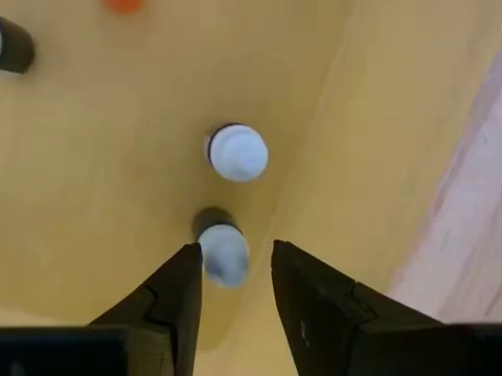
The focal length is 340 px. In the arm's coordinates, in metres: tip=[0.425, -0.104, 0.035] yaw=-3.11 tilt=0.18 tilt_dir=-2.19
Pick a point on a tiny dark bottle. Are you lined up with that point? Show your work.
Tiny dark bottle: pixel (221, 250)
Going straight down, the gripper lands at: (233, 250)
Gap right in the picture ≈ -0.004 m
Gap up in the picture ≈ 0.001 m
Picture right, in the arm's axes = (cos(yaw), sin(yaw)) = (cos(-3.11), sin(-3.11)) = (-1.000, -0.032)
Picture up, in the arm's axes = (-sin(yaw), cos(yaw)) = (0.032, -1.000)
Move = gap right × picture right + gap up × picture up = -0.004 × (-1.000, -0.032) + 0.001 × (0.032, -1.000) = (0.004, -0.001) m
Goal = tip + move = (0.425, -0.104) + (0.004, -0.001) = (0.429, -0.105) m
Length of the move = √(0.004² + (-0.001)²) = 0.004 m
Lined up (within 0.02 m)? 0.004 < 0.02, so yes
